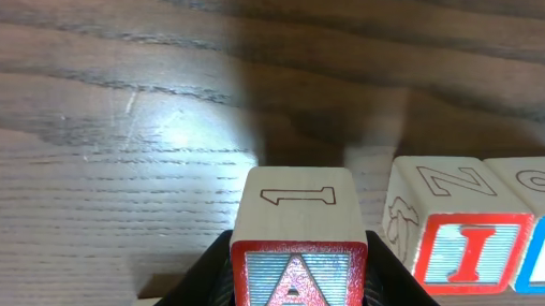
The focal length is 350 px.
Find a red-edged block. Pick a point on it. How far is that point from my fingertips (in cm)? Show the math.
Where the fingertips would meet: at (292, 249), depth ≈ 9.5 cm
Red-edged block: at (482, 261), depth ≈ 9.5 cm
Forward = object depth - fingertip depth = 9.5 - 9.5 = 0.0 cm
Right of the fingertips ≈ 5.2 cm
Down from the fingertips ≈ 0.4 cm
Total distance = √(forward² + right² + down²) = √(0.0² + 5.2² + 0.4²) = 5.2 cm
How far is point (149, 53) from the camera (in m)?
0.10
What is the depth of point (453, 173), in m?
0.10
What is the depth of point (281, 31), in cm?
9.8
